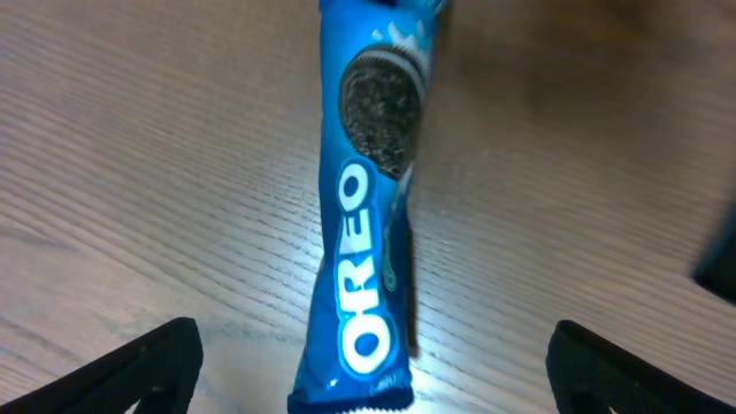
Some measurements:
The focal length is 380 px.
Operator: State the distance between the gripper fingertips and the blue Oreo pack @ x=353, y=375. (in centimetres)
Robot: 6.7 cm.
